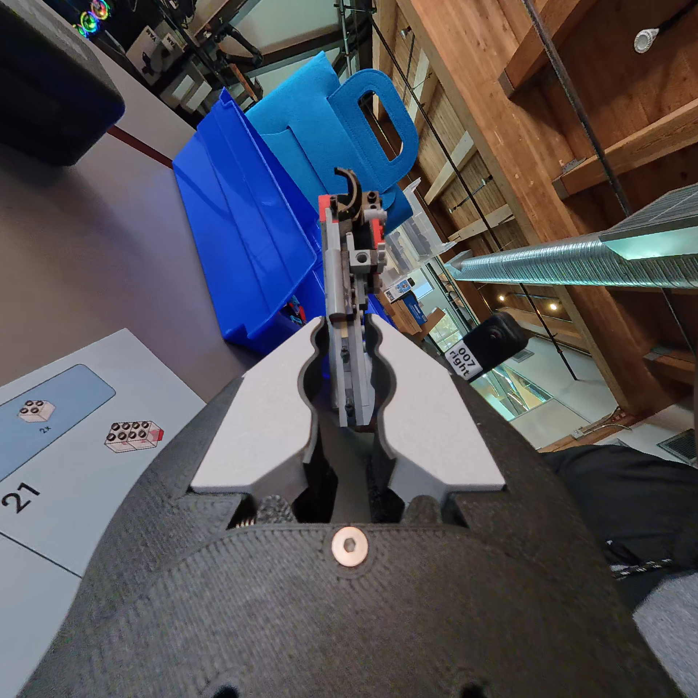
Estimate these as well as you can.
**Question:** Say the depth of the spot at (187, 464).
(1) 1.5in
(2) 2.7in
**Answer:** 2

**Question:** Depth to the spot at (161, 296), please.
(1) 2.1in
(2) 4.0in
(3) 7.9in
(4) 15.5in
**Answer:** 3

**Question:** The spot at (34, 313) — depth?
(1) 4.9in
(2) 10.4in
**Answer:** 1

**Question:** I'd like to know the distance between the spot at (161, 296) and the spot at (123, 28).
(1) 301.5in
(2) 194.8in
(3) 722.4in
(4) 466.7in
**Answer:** 2

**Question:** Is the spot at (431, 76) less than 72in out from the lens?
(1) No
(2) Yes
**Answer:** 1

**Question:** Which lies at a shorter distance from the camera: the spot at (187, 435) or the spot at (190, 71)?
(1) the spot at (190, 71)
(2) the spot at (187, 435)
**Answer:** 2

